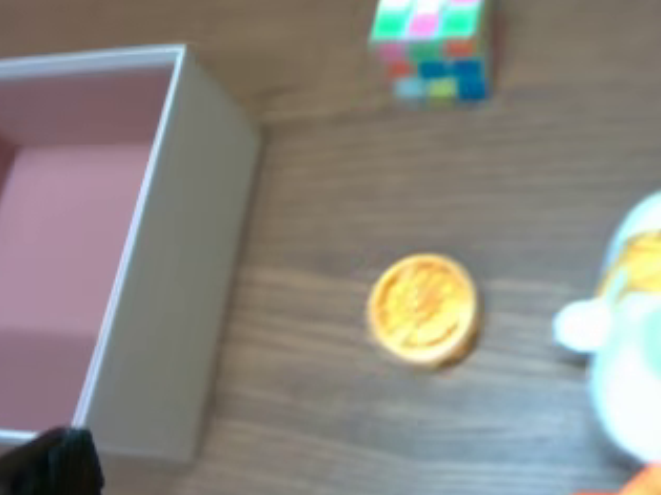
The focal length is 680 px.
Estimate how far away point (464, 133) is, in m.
0.39
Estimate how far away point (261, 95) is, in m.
0.43
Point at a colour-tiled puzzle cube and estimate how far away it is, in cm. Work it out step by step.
Location: (433, 13)
Endpoints: (372, 27), (487, 27)
Span in the image = 487 - 372 = 115 px
Physical span ≈ 6.1 cm
Distance = focal length · physical span / span in the image = 680 · 6.1 / 115 = 36.1 cm
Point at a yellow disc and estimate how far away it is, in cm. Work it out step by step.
Location: (424, 294)
Endpoints: (422, 254), (422, 366)
Span in the image = 366 - 254 = 112 px
Physical span ≈ 5.4 cm
Distance = focal length · physical span / span in the image = 680 · 5.4 / 112 = 32.8 cm
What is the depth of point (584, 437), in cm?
30.4
